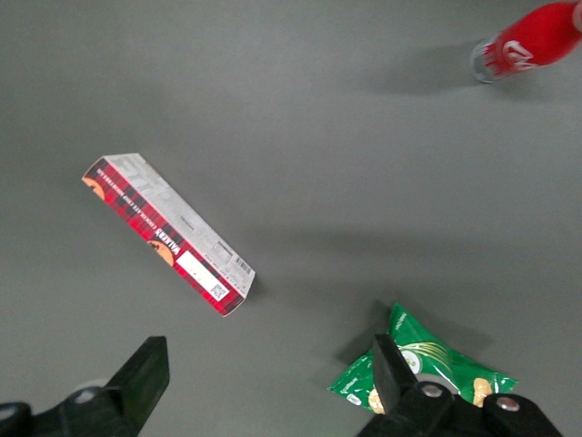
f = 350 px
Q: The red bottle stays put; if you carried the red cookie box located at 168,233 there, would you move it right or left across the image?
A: right
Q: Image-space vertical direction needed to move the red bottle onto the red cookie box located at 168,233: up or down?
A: down
